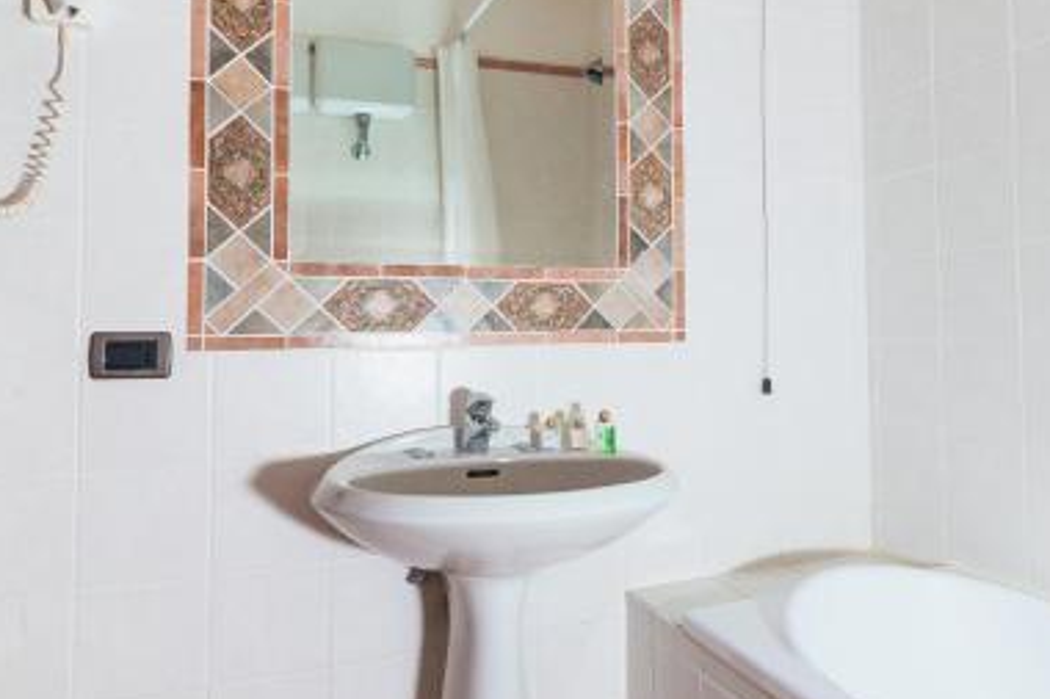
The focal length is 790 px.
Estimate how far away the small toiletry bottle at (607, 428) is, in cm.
153.4
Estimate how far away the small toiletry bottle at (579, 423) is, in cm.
151.7
